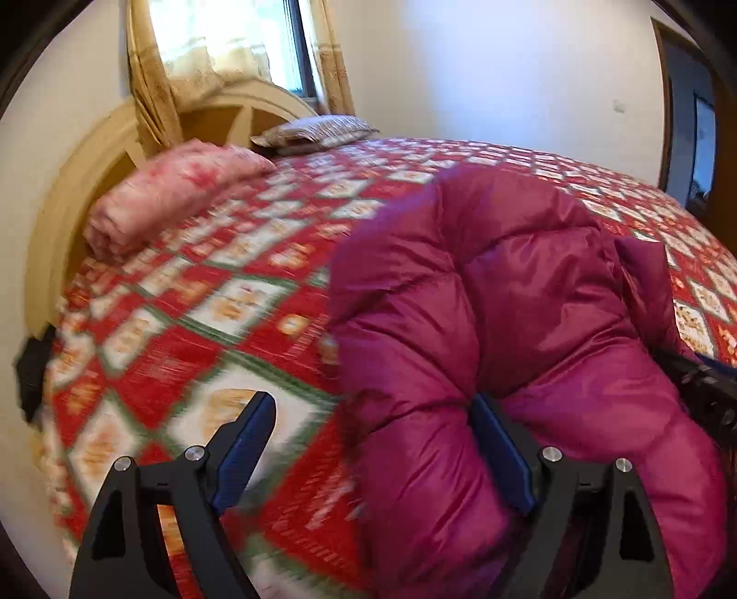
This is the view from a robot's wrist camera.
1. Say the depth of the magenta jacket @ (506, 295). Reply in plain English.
Approximately 11.2 cm.
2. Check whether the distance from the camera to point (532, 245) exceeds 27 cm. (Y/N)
N
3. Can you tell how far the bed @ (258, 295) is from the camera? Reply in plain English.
25.4 cm or so.
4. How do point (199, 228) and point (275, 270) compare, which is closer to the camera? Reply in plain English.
Point (275, 270) sits closer.
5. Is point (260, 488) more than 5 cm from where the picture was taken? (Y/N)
Y
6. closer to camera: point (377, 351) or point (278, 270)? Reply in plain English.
Point (377, 351) is in front.
